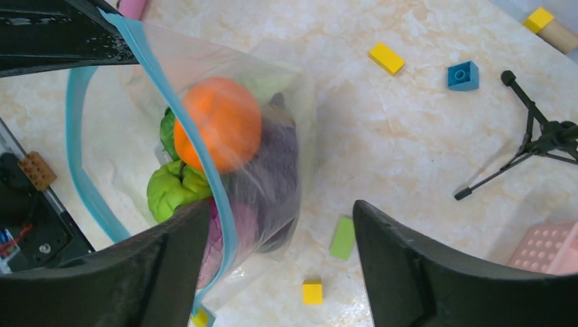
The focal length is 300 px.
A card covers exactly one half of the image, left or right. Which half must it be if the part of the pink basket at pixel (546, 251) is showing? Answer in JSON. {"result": "left"}
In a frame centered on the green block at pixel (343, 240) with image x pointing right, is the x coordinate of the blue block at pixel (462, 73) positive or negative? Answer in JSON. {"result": "positive"}
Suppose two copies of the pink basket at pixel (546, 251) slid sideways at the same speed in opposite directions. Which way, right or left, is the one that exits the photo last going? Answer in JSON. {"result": "left"}
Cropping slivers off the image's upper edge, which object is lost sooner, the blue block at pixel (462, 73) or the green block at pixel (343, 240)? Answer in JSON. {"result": "the blue block"}
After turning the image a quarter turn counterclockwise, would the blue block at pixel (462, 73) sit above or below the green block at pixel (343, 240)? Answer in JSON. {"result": "above"}
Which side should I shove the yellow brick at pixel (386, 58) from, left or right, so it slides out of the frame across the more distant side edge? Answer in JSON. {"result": "right"}
